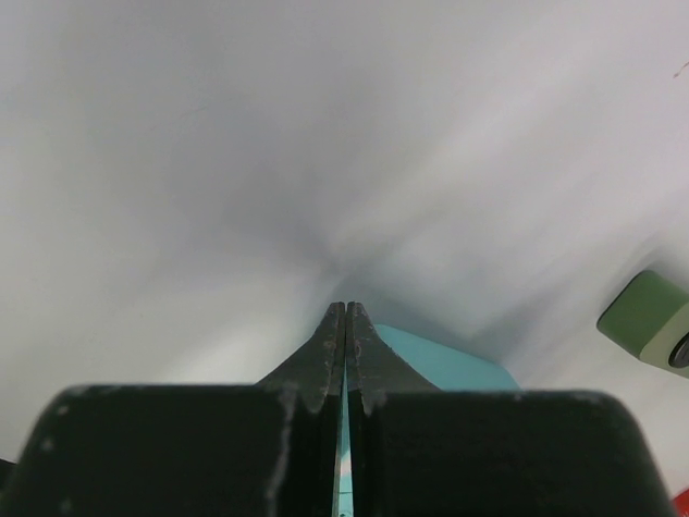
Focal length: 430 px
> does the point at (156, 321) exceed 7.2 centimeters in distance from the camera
Yes
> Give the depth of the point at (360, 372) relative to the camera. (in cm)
8.5 centimeters
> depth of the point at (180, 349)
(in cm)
15.8 centimeters
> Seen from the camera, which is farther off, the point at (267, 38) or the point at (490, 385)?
The point at (490, 385)
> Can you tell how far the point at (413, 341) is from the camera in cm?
19.6 centimeters
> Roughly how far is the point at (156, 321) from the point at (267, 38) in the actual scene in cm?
9.9 centimeters
